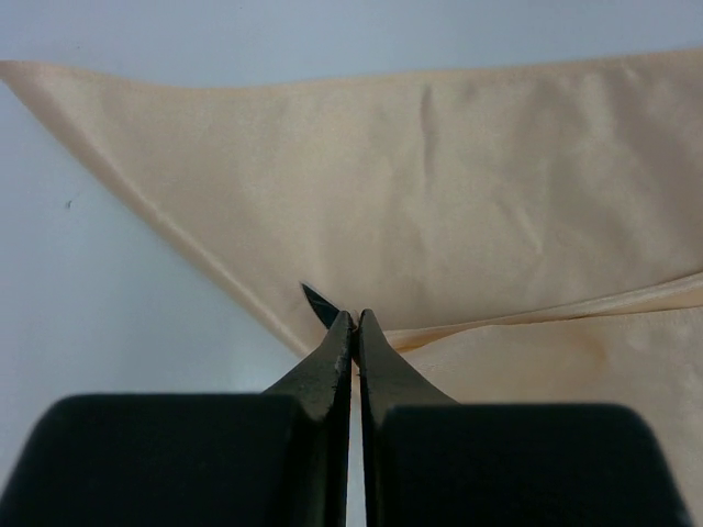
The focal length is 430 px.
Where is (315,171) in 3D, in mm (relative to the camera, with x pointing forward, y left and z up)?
(245, 24, 53)

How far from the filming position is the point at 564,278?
0.234 meters

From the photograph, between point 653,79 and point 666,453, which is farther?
point 653,79

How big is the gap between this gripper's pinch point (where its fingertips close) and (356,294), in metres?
0.079

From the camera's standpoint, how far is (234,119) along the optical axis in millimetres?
250

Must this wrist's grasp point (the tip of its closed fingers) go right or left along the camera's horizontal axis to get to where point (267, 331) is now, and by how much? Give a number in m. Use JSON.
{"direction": "left", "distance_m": 0.045}

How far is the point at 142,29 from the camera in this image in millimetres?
262

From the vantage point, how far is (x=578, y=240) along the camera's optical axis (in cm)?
24.0

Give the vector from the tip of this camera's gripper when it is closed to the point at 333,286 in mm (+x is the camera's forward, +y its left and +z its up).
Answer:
(80, 11, 8)

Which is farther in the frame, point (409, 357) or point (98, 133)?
point (98, 133)

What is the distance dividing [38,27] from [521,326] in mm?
333

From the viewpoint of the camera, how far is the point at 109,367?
21.6 centimetres

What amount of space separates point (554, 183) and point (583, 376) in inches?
4.24

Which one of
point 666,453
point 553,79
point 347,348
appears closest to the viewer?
point 347,348

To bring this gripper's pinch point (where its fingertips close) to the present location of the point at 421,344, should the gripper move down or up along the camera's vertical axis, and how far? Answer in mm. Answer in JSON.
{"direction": "down", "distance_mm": 22}

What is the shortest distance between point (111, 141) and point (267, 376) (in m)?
0.161

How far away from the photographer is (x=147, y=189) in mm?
239

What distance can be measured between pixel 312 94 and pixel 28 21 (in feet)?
0.591

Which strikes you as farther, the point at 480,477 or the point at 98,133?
the point at 98,133

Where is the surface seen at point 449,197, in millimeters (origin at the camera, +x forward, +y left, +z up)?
(243, -52, 39)

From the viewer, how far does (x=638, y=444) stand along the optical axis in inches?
1.27

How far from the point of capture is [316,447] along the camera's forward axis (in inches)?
1.83

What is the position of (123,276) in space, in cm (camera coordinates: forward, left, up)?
(22.7, 12.4, -0.6)

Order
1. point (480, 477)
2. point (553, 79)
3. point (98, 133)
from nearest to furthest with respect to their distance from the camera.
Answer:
point (480, 477)
point (98, 133)
point (553, 79)

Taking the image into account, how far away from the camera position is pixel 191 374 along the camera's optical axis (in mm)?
216

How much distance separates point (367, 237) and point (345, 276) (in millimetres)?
25

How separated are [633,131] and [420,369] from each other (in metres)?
0.194
